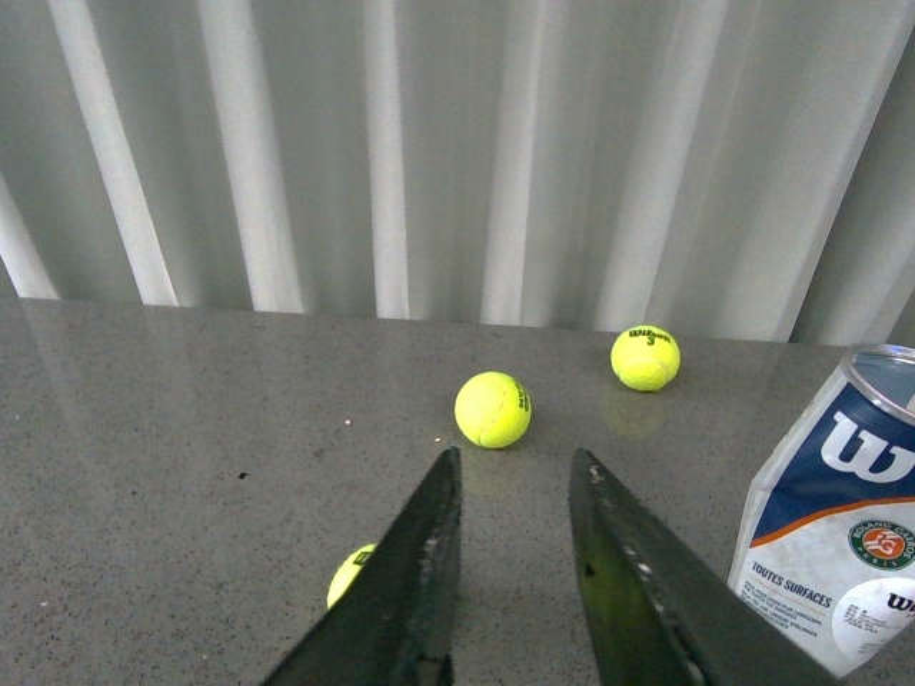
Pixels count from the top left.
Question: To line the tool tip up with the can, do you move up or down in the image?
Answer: Down.

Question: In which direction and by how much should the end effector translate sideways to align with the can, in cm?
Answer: Right: 18.2 cm.

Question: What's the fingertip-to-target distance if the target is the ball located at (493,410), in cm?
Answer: 37.6 cm.

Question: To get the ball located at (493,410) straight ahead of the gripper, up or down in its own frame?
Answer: Down.

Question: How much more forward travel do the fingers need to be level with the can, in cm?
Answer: 12.3 cm.

